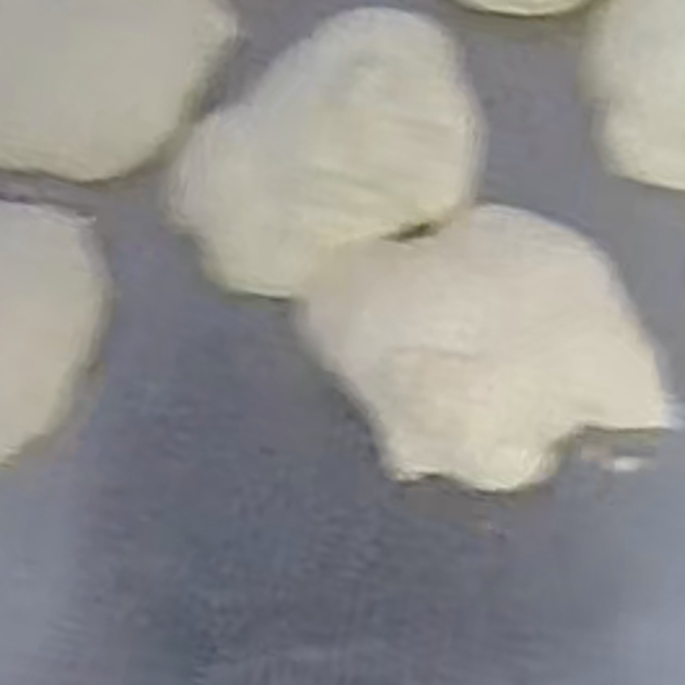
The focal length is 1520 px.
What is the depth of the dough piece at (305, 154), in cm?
62.0
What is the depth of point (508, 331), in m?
0.59
